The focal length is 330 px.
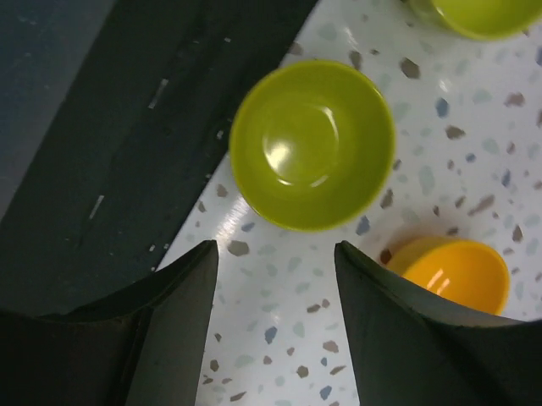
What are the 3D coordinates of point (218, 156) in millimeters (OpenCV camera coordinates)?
(-46, -40, 257)

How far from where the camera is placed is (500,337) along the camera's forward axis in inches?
1.69

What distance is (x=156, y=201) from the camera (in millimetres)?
257

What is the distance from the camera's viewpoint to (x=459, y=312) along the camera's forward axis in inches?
2.84

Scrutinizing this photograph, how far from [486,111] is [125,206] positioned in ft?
1.031

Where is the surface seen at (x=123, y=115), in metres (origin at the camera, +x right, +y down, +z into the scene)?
(-0.109, -0.065, 0.233)

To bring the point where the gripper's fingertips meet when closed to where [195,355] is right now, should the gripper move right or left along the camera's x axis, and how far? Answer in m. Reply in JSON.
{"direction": "left", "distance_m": 0.026}

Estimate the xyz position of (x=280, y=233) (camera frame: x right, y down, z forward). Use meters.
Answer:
(0.003, 0.022, 0.288)

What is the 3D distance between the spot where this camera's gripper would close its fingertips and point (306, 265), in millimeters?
159

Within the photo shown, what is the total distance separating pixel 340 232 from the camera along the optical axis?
0.980 ft

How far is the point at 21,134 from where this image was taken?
0.225 meters

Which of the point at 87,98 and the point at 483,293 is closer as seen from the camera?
the point at 87,98

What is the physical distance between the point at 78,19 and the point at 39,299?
0.209 meters

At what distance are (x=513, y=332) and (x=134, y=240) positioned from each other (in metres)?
0.263

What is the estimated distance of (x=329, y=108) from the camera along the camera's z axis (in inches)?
9.79

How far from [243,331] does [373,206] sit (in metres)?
0.167

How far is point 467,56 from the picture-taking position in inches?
10.73

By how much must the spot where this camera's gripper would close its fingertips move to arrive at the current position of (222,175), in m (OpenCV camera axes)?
(-0.042, -0.044, 0.114)

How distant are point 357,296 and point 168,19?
21.6cm

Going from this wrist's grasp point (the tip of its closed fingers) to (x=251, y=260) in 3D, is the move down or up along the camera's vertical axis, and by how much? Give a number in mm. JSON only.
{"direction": "down", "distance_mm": 28}

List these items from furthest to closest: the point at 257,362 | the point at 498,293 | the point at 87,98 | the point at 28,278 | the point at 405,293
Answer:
1. the point at 257,362
2. the point at 498,293
3. the point at 28,278
4. the point at 87,98
5. the point at 405,293

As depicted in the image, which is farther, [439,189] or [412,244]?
[439,189]

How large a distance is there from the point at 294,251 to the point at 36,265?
20.4 cm

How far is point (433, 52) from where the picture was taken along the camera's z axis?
26.6 cm

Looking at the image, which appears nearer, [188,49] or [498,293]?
[188,49]

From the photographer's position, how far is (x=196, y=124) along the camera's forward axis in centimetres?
24.6

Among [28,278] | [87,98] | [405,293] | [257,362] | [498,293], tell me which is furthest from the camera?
[257,362]
